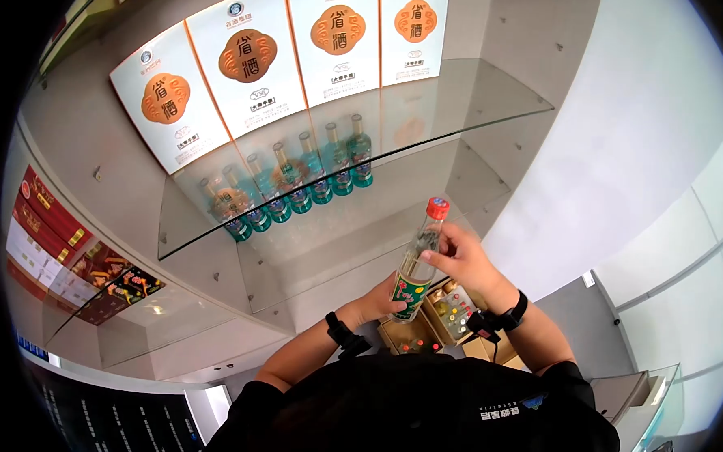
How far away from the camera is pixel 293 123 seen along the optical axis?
57.8cm

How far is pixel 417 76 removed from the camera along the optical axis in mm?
520

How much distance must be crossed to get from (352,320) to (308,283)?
787 mm

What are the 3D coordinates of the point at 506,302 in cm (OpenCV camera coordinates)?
(21.7, 11.7, 32.0)

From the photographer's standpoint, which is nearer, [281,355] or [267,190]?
[281,355]

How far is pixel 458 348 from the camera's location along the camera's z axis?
1373 millimetres

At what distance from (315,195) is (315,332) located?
494 mm

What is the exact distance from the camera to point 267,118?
453mm

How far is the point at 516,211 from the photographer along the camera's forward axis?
0.853 meters

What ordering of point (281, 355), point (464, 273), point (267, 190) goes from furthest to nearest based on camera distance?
point (267, 190) → point (281, 355) → point (464, 273)

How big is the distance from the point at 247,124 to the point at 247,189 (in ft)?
0.818

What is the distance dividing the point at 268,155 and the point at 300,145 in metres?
0.102

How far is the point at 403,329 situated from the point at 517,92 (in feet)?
4.978

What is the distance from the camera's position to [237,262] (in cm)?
75.1

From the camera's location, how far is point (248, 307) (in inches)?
26.24

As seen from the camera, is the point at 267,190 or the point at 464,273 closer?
the point at 464,273

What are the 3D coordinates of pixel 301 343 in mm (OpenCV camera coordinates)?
(-112, 211, 407)

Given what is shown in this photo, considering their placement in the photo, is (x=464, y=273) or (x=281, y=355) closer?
(x=464, y=273)

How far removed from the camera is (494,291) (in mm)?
325

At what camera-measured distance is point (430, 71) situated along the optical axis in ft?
1.713

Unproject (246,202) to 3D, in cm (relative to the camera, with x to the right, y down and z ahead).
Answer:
(-33.2, -6.6, 66.5)

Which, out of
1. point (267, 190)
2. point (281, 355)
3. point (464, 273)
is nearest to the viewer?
point (464, 273)

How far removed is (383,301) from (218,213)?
1.718 ft
